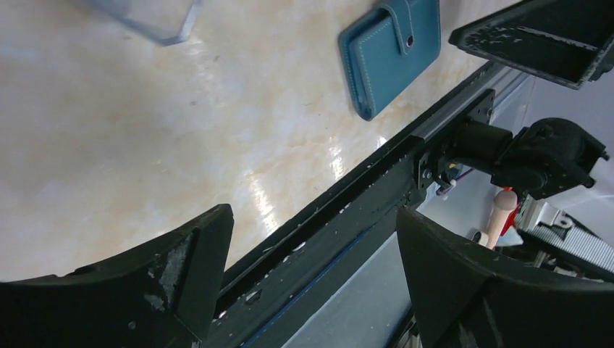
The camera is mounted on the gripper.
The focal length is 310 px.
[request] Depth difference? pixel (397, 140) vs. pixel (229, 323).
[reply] ~89 mm.
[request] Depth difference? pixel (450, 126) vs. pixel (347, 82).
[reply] ~155 mm.
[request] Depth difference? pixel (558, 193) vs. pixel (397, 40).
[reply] ~98 mm.
